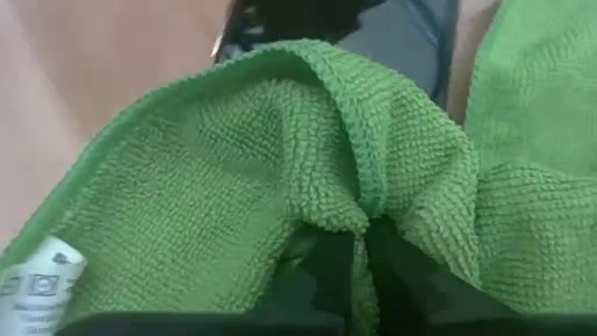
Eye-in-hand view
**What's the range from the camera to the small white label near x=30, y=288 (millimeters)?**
96

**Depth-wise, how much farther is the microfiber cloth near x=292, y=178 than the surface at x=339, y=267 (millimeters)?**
23

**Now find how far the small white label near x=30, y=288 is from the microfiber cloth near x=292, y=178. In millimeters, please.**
71

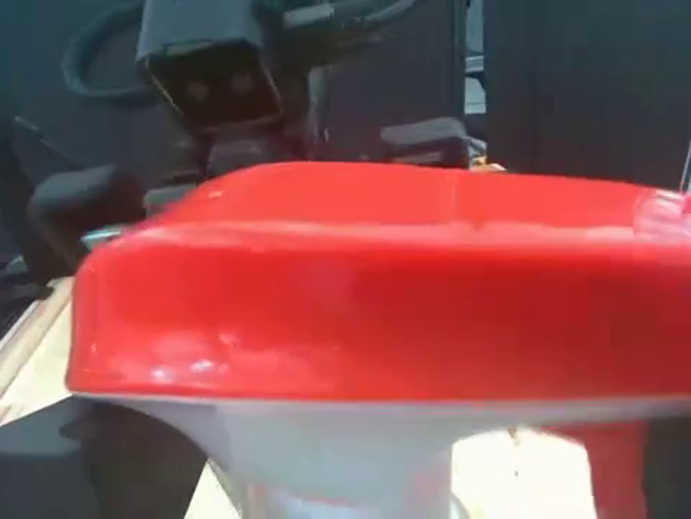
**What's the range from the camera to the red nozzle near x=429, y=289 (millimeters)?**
67

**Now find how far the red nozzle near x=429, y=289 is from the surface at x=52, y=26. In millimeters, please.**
1371

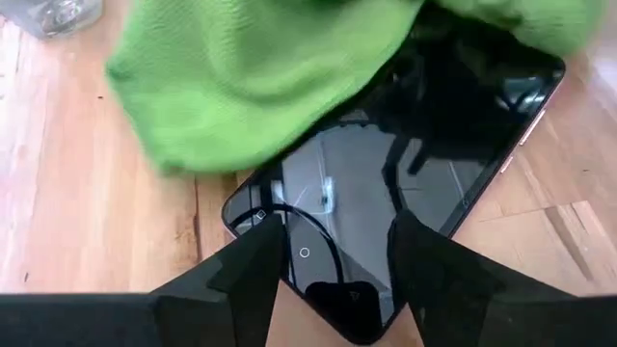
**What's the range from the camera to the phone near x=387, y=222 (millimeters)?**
108

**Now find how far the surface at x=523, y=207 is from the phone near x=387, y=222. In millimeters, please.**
48

